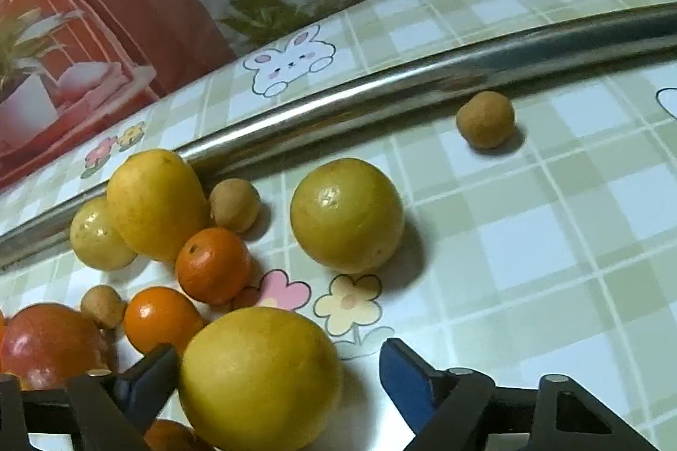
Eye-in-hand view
Which direction, left or right, would the round yellow-green fruit at column 347, row 216 need to go to end up on the other side of the small brown longan at column 485, row 119 as seen by the camera? Return JSON.
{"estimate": "right"}
Using only one horizontal arrow key, which one, right or left, walks a crosshair from the small brown longan at column 485, row 119 onto the large yellow citrus fruit at column 259, row 383? Return JSON.
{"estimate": "left"}
To get the small brown longan at column 485, row 119 sharp after focusing on the large yellow citrus fruit at column 259, row 383, would the focus have to move farther out? Return JSON.
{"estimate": "yes"}
